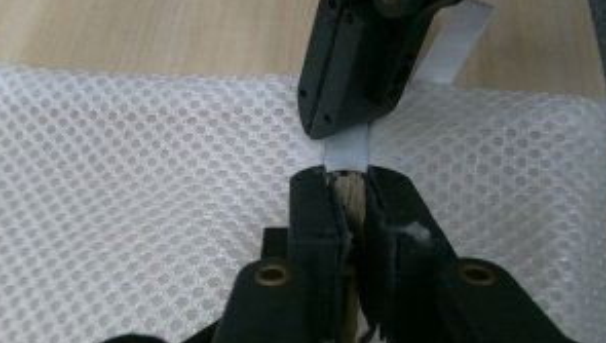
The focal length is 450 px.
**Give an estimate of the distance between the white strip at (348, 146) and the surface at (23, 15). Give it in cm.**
~12.9 cm

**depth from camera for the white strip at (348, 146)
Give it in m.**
~0.124 m

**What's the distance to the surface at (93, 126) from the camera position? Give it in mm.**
~134 mm

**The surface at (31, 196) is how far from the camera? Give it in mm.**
~126 mm

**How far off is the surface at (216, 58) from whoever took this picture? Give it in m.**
~0.151 m

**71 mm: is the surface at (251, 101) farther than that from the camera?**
yes

